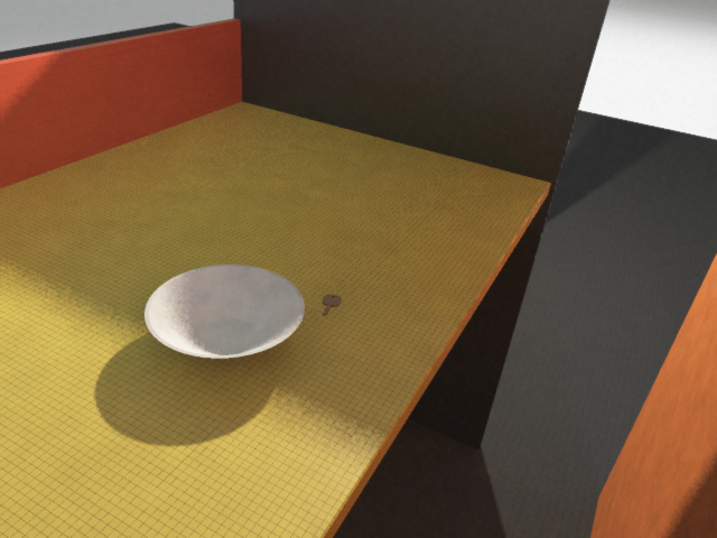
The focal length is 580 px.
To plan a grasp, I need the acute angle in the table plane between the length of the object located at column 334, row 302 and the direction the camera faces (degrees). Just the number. 12
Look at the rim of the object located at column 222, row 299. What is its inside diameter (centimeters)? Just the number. 18
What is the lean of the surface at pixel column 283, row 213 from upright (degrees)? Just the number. 90
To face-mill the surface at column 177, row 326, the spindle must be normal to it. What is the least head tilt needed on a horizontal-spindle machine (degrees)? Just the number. 49
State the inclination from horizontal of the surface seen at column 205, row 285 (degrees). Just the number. 41
